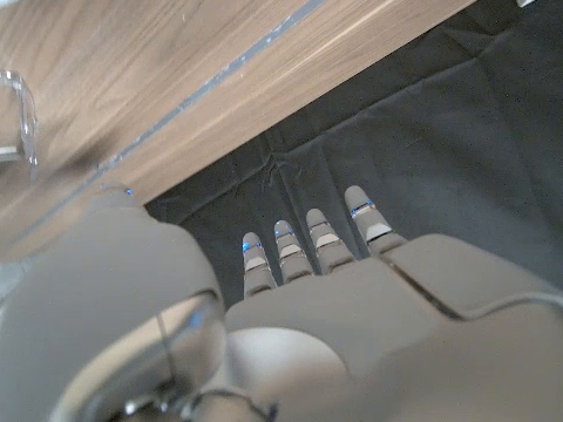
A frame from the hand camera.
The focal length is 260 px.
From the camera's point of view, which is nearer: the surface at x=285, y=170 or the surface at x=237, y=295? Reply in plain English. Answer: Comparing the surface at x=285, y=170 and the surface at x=237, y=295, the smaller distance from the camera belongs to the surface at x=285, y=170.
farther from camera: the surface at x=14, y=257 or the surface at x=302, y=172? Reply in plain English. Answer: Seen from the camera, of the surface at x=14, y=257 and the surface at x=302, y=172 the further one is the surface at x=14, y=257.
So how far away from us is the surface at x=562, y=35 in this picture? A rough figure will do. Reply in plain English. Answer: From the viewpoint of this photo, the surface at x=562, y=35 is 43 cm away.
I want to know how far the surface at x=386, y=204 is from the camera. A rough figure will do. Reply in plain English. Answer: The camera depth at the surface at x=386, y=204 is 54 cm.
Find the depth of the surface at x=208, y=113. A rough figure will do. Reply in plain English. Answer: The camera sees the surface at x=208, y=113 at a depth of 43 cm.
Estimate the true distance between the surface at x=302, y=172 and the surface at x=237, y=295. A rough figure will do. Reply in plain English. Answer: The straight-line distance between the surface at x=302, y=172 and the surface at x=237, y=295 is 36 cm.
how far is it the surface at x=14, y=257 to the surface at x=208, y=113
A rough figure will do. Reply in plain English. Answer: The vector from the surface at x=14, y=257 to the surface at x=208, y=113 has a length of 78 cm.
